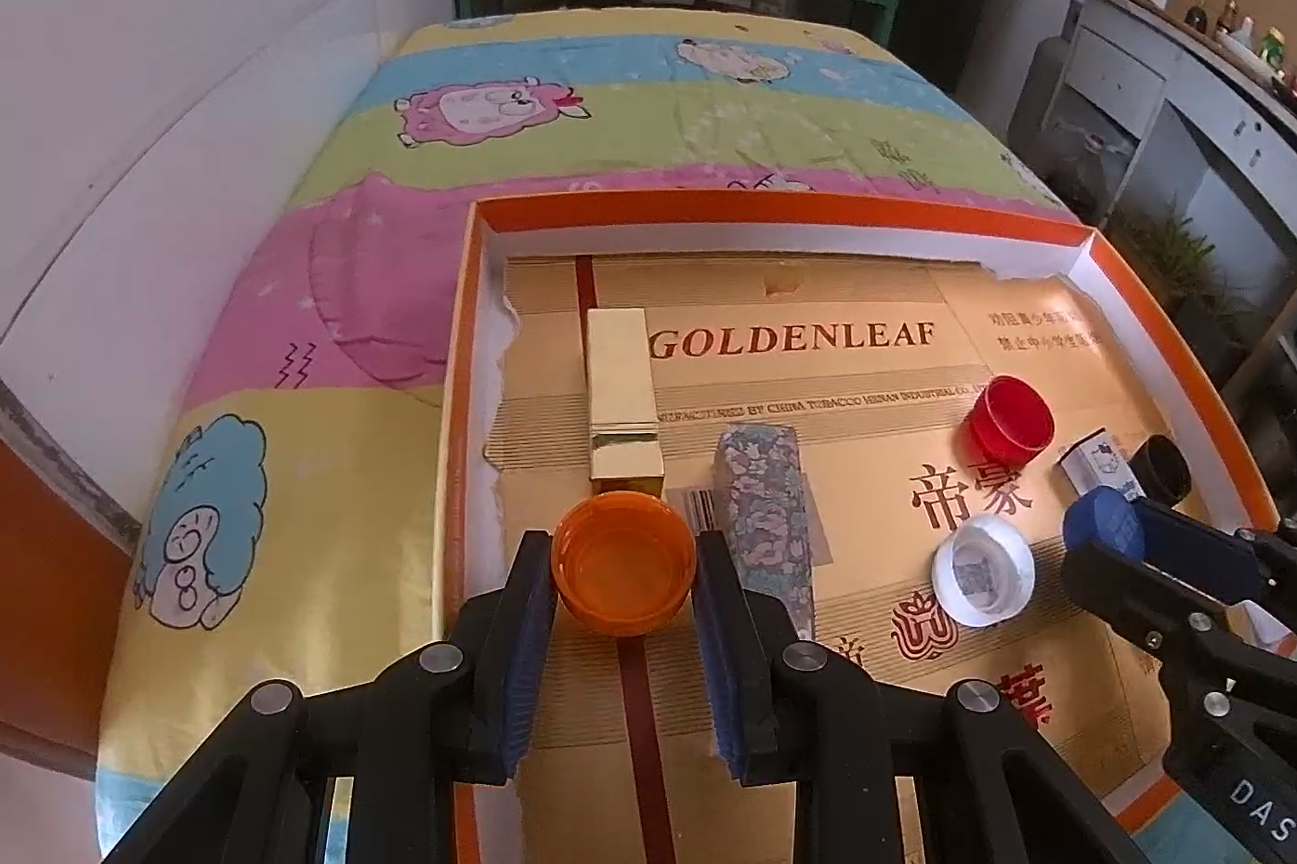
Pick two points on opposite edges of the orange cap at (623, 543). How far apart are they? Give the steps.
Actual size ≈ 3.2 cm
Edge pixels: (623, 490), (623, 635)
Size in the image = 635 − 490 = 145 px
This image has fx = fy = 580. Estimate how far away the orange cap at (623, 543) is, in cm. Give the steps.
Distance from the camera = focal length × actual size ÷ size in the image = 580 × 3.2 ÷ 145 = 12.8 cm
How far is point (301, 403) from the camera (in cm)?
16.8
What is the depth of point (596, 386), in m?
0.153
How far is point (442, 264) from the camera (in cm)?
21.2
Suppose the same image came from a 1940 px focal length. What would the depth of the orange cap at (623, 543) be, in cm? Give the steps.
Distance from the camera = focal length × actual size ÷ size in the image = 1940 × 3.2 ÷ 145 = 42.8 cm
